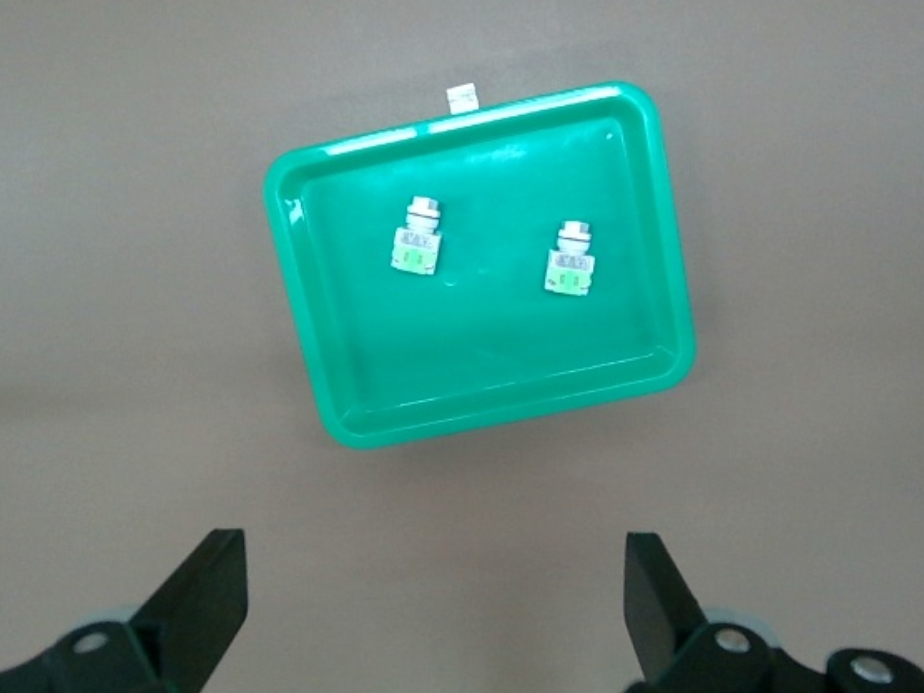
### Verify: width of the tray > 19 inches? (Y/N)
N

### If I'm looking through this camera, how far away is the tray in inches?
Close to 22.9 inches.

